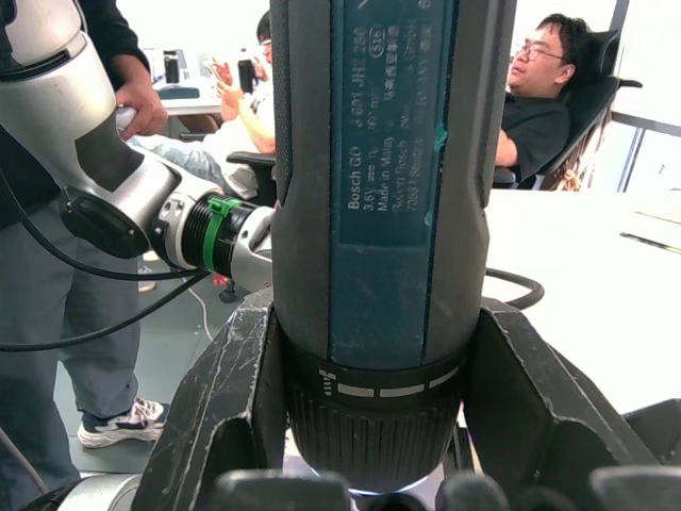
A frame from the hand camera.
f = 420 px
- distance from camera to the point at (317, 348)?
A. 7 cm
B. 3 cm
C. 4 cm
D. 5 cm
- A
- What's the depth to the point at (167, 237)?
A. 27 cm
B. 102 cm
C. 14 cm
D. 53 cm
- A
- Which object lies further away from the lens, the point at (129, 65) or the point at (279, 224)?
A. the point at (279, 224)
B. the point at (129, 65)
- B
